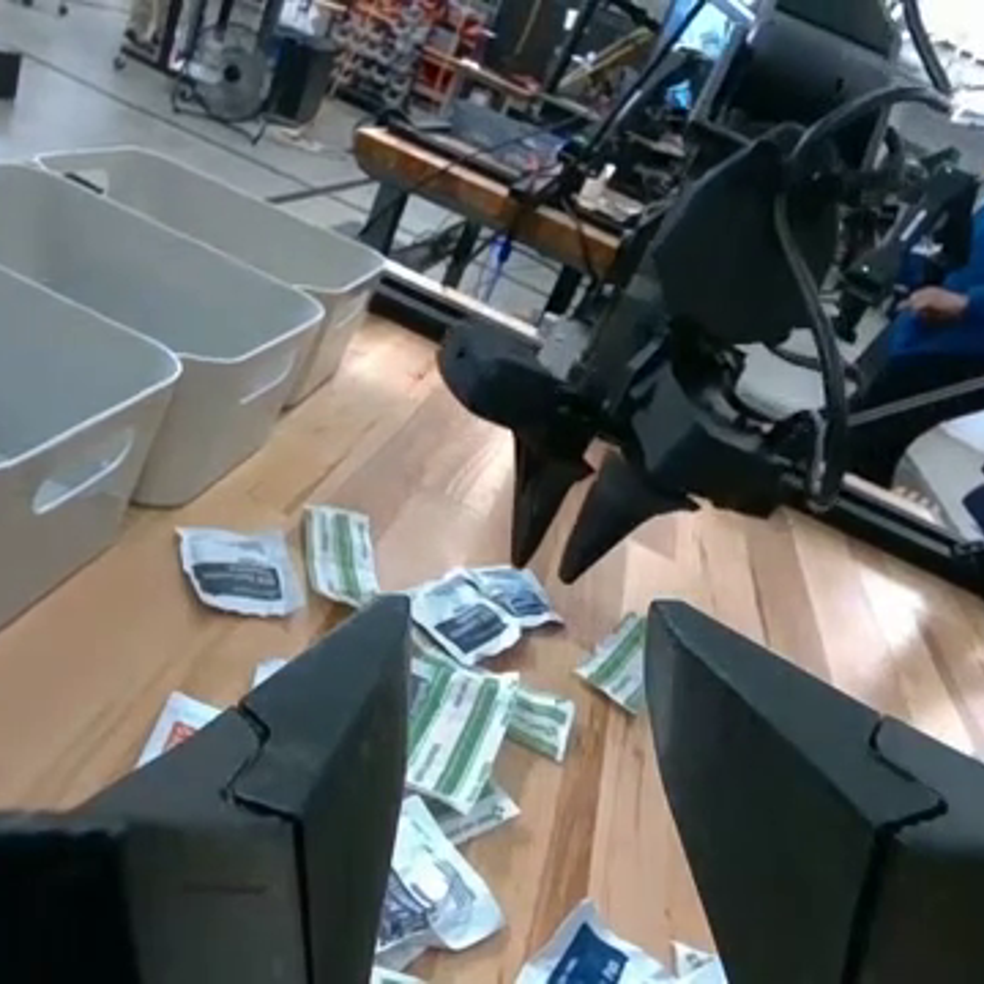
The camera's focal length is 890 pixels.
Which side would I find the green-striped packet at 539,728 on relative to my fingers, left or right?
Hmm, right.

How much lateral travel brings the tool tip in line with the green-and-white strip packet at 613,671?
Maybe 66 mm right.

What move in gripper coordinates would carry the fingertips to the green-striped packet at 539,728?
The gripper should go 25 mm right, 160 mm down and 218 mm forward.

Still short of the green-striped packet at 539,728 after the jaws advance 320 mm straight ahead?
No

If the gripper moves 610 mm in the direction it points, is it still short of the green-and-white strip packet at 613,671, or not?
No

